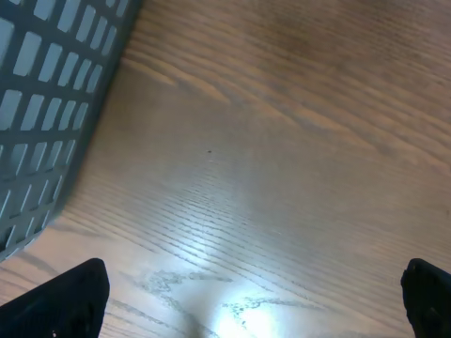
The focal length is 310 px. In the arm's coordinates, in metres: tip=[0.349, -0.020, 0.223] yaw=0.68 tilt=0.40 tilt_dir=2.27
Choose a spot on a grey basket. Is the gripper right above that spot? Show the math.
Grey basket: at (14, 112)
Going straight down, the gripper lands at: (253, 188)
Offset right in the picture ≈ -0.147 m
Offset up in the picture ≈ 0.063 m
Picture right, in the arm's axes = (cos(yaw), sin(yaw)) = (cos(0.68), sin(0.68)) = (0.778, 0.629)
Picture up, in the arm's axes = (-sin(yaw), cos(yaw)) = (-0.629, 0.778)
Move = offset right × picture right + offset up × picture up = -0.147 × (0.778, 0.629) + 0.063 × (-0.629, 0.778) = (-0.154, -0.043) m
New position = tip + move = (0.349, -0.020) + (-0.154, -0.043) = (0.195, -0.063) m
Distance to move = √((-0.154)² + (-0.043)²) = 0.160 m
Lined up (within 0.02 m)? 0.160 ≥ 0.02, so no
